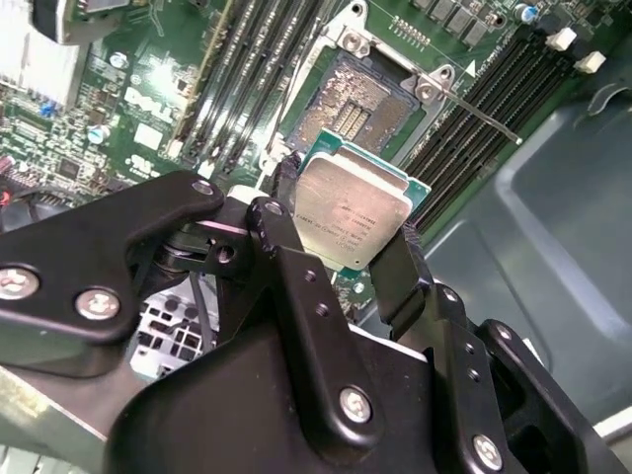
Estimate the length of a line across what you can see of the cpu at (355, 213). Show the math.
Real size: about 4.2 cm
Opposite edges: (298, 180), (393, 235)
Apparent size = sqrt((393 - 298)^2 + (235 - 180)^2) = 110 px
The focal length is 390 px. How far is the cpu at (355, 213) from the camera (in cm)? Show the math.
Distance from the camera = focal length * real size / apparent size = 390 * 4.2 / 110 = 14.9 cm
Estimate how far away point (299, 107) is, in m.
0.21
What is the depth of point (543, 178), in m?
0.20
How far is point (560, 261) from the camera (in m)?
0.17
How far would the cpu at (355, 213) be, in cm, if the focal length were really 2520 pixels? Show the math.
Distance from the camera = focal length * real size / apparent size = 2520 * 4.2 / 110 = 96.2 cm
